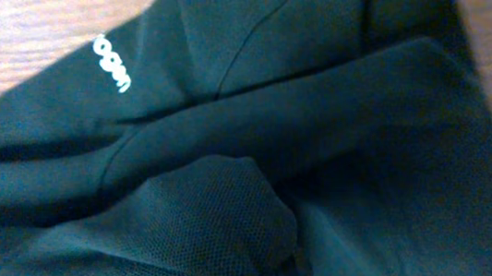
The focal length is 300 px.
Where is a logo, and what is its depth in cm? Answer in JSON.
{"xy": [112, 64], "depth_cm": 18.0}
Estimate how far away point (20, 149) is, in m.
0.199
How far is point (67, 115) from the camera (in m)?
0.189
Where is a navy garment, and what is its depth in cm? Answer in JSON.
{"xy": [294, 135], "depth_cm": 15.9}
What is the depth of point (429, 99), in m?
0.148
